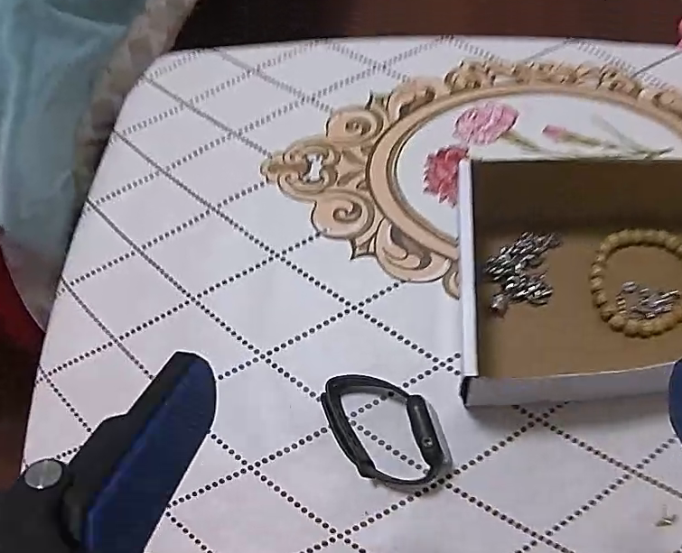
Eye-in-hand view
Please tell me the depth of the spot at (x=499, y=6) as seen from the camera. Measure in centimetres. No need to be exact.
107 cm

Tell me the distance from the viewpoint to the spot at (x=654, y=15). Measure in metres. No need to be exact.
1.01 m

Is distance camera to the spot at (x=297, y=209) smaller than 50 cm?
yes

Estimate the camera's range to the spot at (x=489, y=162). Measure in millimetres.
285 mm

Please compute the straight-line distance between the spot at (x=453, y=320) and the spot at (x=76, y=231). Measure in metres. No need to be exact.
0.29 m

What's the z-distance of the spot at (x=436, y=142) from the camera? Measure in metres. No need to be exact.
0.38 m

